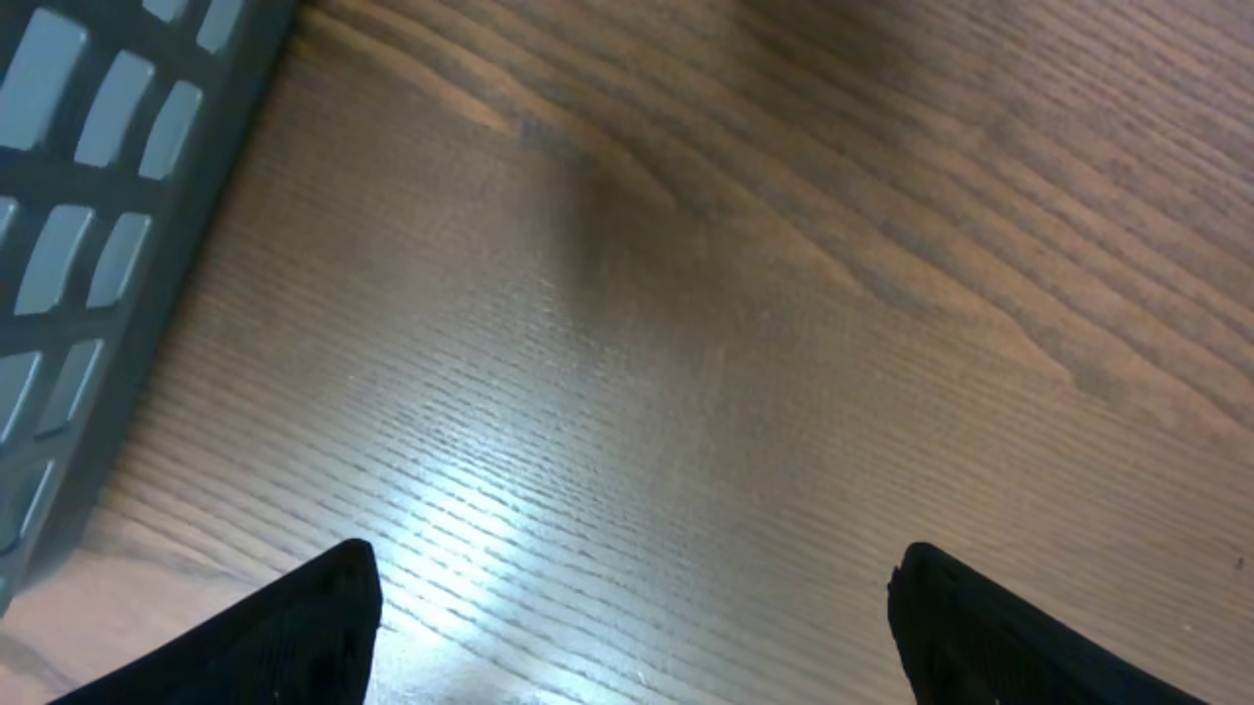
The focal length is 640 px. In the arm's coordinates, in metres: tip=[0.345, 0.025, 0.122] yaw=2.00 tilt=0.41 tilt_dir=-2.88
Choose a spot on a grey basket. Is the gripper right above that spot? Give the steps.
Grey basket: at (132, 85)
Going straight down, the gripper lands at: (602, 426)
Offset right in the image ~ -0.107 m
Offset up in the image ~ 0.090 m
Image right, in the arm's axes = (cos(yaw), sin(yaw)) = (cos(2.00), sin(2.00)) = (-0.416, 0.909)
Image up, in the arm's axes = (-sin(yaw), cos(yaw)) = (-0.909, -0.416)
Move = offset right * image right + offset up * image up = -0.107 * (-0.416, 0.909) + 0.090 * (-0.909, -0.416) = (-0.037, -0.135) m
Target = tip + move = (0.345, 0.025) + (-0.037, -0.135) = (0.308, -0.110) m
Distance to move = sqrt((-0.037)**2 + (-0.135)**2) = 0.140 m
Lined up (within 0.02 m)? 0.140 >= 0.02, so no
